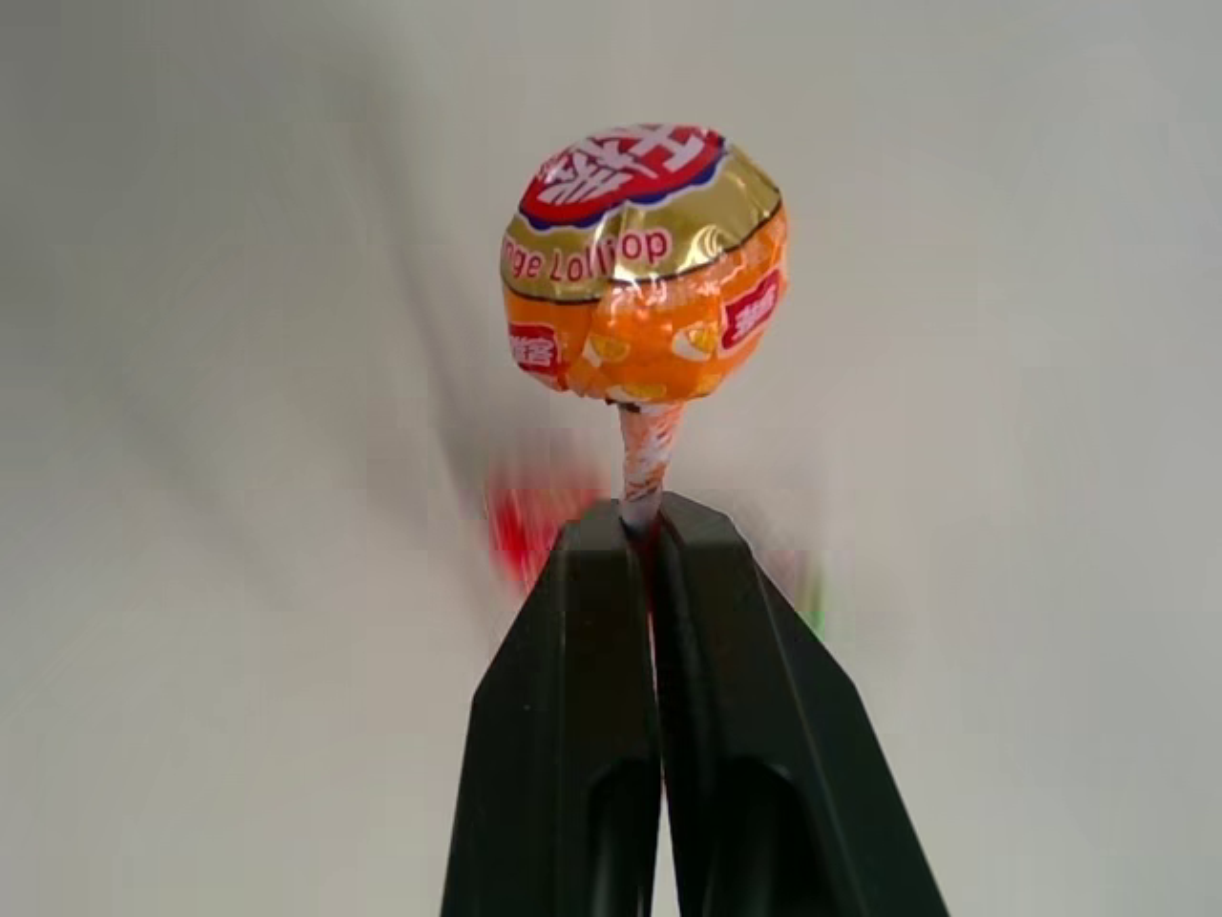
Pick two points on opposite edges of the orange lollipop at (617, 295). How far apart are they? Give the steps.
True size ≈ 2.9 cm
Endpoints: (506, 228), (738, 368)
Apparent size = √((738 − 506)² + (368 − 228)²) = 271 px
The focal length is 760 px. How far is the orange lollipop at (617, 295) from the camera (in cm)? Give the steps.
Distance from the camera = focal length × true size ÷ apparent size = 760 × 2.9 ÷ 271 = 8.1 cm
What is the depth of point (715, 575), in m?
0.075
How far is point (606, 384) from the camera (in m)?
0.079
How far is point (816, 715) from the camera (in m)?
0.062
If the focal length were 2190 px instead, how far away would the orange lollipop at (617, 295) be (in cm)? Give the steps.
Distance from the camera = focal length × true size ÷ apparent size = 2190 × 2.9 ÷ 271 = 23.4 cm
